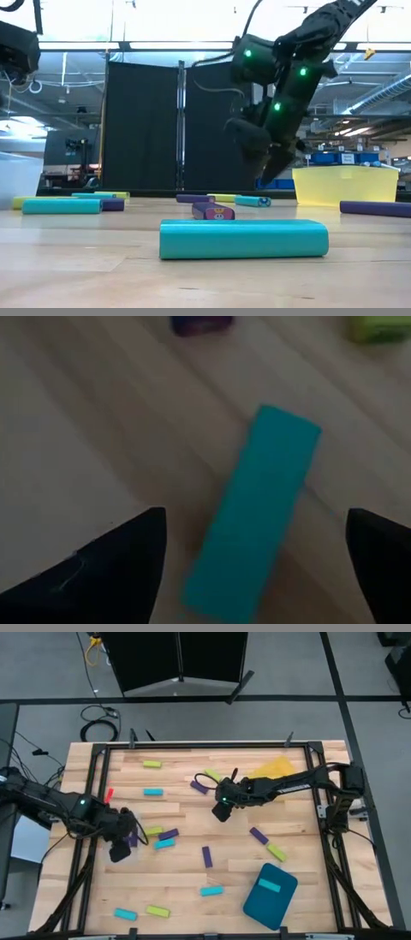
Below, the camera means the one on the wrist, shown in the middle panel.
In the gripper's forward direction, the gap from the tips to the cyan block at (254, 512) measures 1.5cm.
